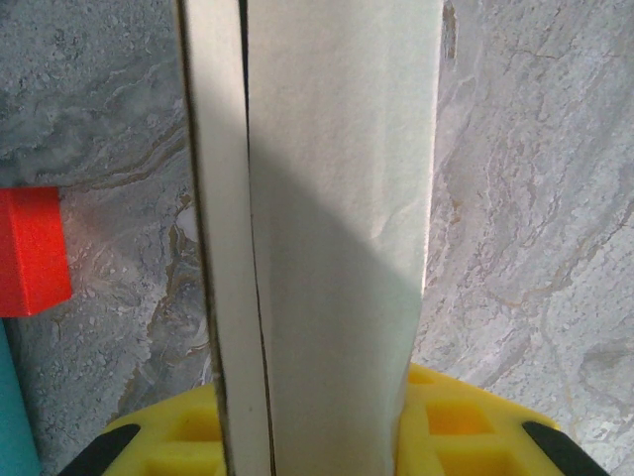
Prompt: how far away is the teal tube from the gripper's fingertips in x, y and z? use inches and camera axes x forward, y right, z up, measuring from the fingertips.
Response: [4.5, -6.5, -3.2]

